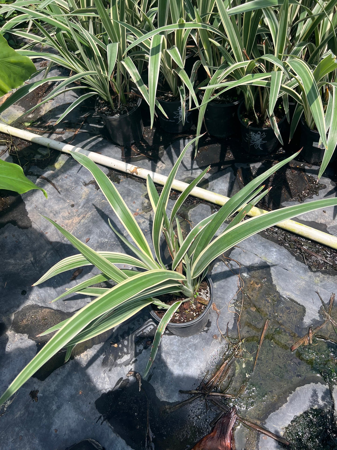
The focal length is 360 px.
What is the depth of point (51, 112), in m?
1.62
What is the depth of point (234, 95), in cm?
130.1
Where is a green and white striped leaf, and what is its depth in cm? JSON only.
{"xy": [84, 261], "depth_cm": 82.1}
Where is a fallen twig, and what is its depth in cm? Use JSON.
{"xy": [251, 424], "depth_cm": 87.2}
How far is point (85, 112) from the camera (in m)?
1.58
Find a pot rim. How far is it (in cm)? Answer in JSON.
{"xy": [194, 320], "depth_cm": 89.0}
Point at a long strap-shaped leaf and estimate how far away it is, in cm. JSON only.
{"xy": [164, 203], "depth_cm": 83.7}
